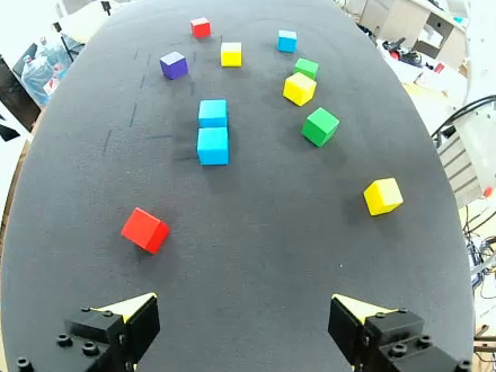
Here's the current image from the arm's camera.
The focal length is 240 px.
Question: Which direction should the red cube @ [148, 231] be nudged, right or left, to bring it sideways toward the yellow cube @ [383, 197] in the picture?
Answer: right

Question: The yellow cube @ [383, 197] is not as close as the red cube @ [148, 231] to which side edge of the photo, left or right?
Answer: left

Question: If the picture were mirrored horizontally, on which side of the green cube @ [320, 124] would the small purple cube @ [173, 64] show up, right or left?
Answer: right

